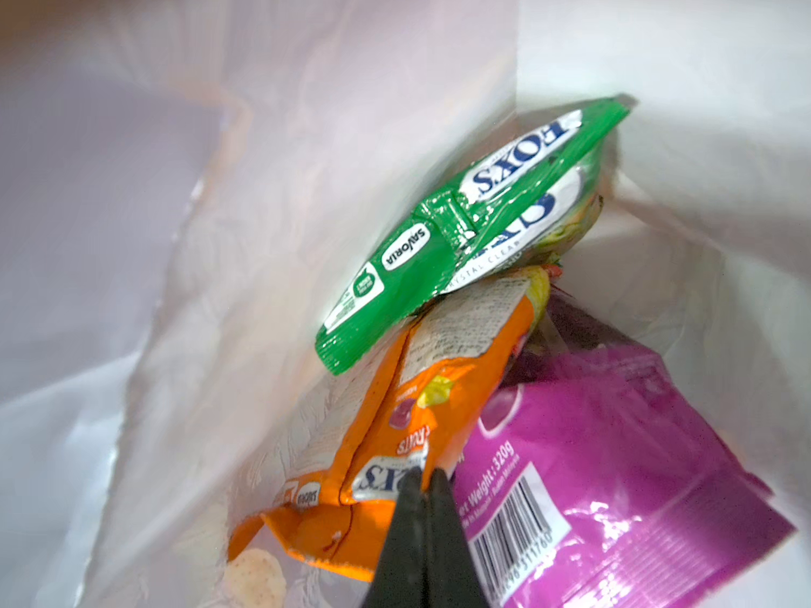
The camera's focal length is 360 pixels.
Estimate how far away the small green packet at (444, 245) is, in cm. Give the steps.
Physical span ≈ 12.8 cm
Edges: (327, 315), (598, 155)
Span in the image = √((598 - 327)² + (315 - 155)²) = 315 px
Depth = focal length · physical span / span in the image = 360 · 12.8 / 315 = 14.6 cm
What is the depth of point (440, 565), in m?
0.064
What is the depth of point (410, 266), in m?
0.152
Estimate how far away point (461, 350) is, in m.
0.131
